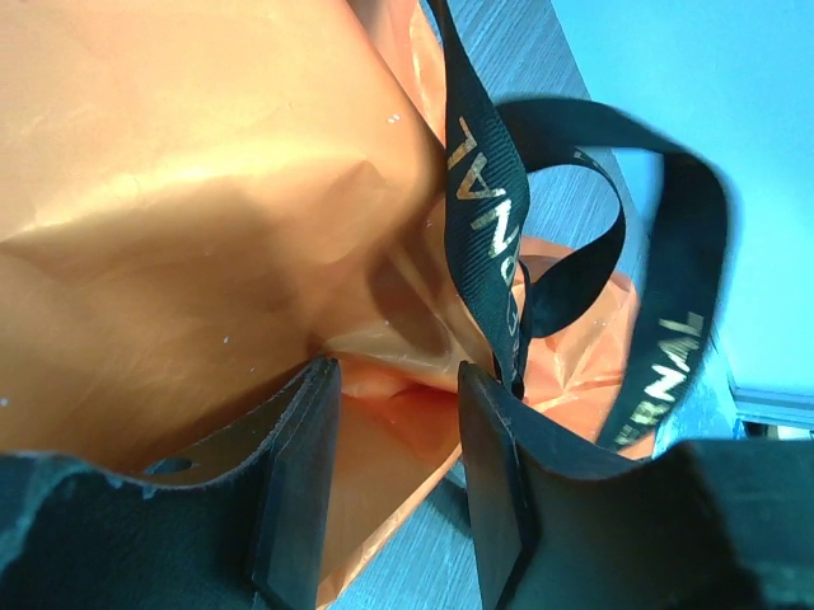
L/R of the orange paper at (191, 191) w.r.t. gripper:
left
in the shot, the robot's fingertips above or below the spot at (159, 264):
below
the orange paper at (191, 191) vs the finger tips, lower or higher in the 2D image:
higher
